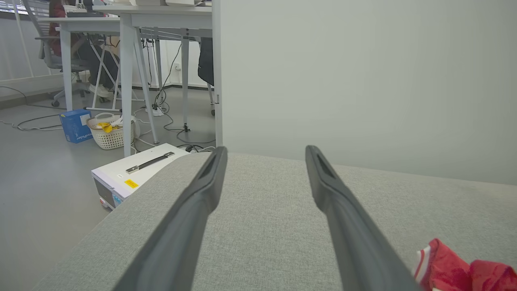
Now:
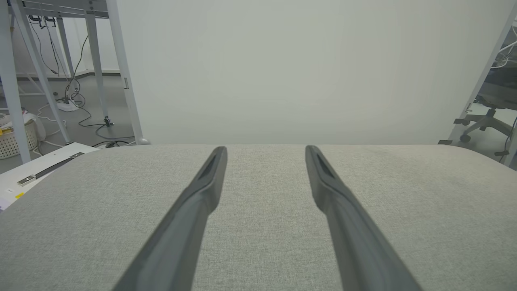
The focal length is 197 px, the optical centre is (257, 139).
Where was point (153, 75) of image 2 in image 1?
[240, 93]
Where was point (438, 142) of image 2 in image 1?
out of view
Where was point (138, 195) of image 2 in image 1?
[239, 194]
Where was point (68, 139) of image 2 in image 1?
[156, 139]
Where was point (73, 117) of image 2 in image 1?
[159, 121]
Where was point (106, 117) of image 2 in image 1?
[185, 124]
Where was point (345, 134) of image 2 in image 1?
[422, 164]
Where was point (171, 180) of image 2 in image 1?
[262, 186]
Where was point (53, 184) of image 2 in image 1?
[171, 176]
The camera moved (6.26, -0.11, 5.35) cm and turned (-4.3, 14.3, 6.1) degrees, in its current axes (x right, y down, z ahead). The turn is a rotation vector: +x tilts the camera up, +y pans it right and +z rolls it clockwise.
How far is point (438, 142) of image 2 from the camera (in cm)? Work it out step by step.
In image 1: out of view, so can't triangulate
Estimated depth ~ 70.3 cm
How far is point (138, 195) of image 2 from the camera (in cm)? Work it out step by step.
In image 1: (239, 194)
Lens distortion: small
Corrected for the turn = (239, 194) rotated by (4.3, -14.3, -6.1) degrees = (194, 185)
Shift in x = 194 - 138 = 56 px
Pixels from centre = 194 - 257 = -63 px
Depth = (focal length * move right - pixels from centre * move ahead) / shift = (197 * 6.26 - (-63) * 5.35) / 56 = (1233.22 - (-337.05)) / 56 = 1570.27 / 56 = 28.0 cm
